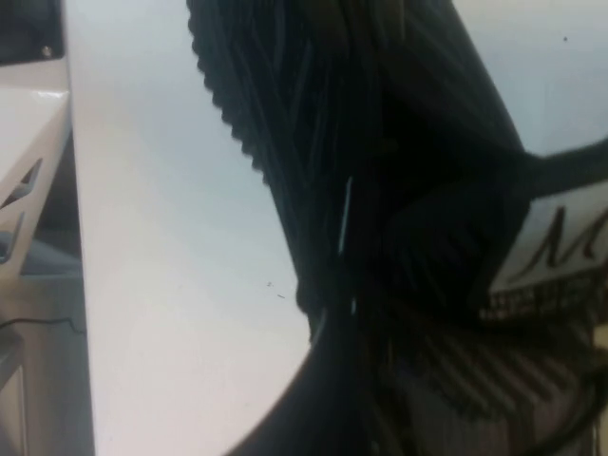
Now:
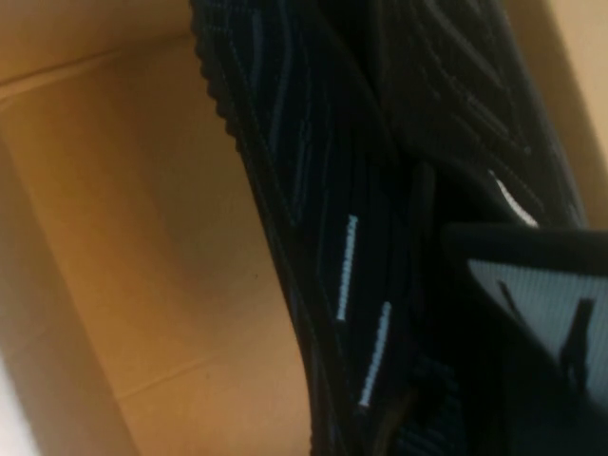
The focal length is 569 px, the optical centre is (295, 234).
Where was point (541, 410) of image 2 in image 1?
on the gripper
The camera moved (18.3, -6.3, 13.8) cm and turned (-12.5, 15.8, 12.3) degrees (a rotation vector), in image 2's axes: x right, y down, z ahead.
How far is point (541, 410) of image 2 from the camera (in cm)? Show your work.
In image 1: it moves with the camera, so can't triangulate
Depth by eye ≈ 7.5 cm
